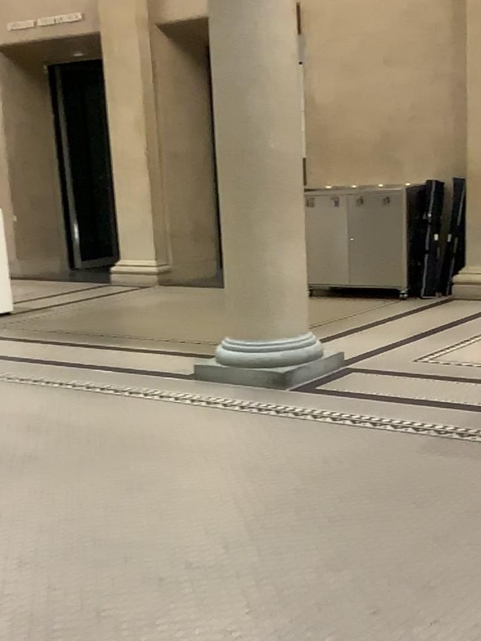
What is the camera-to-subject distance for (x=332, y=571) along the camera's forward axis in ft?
12.3

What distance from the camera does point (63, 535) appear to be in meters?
4.21

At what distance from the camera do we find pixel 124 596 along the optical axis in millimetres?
3621

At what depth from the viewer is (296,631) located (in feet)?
10.8

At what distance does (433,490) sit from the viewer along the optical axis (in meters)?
4.52
